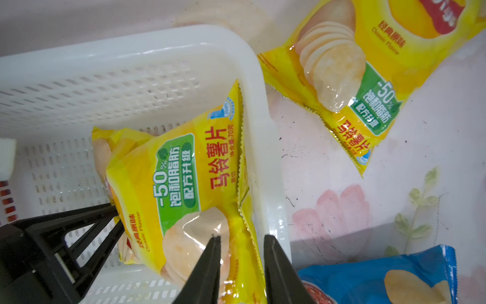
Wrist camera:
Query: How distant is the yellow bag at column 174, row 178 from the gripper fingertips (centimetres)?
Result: 7.2 cm
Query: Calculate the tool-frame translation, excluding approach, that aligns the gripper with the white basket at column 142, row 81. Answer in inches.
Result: Left 3.3 in and up 2.8 in
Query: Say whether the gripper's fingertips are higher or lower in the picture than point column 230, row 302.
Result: Higher
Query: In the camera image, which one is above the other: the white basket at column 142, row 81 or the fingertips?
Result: The white basket at column 142, row 81
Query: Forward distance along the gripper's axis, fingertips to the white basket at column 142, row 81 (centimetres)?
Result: 8.7 cm
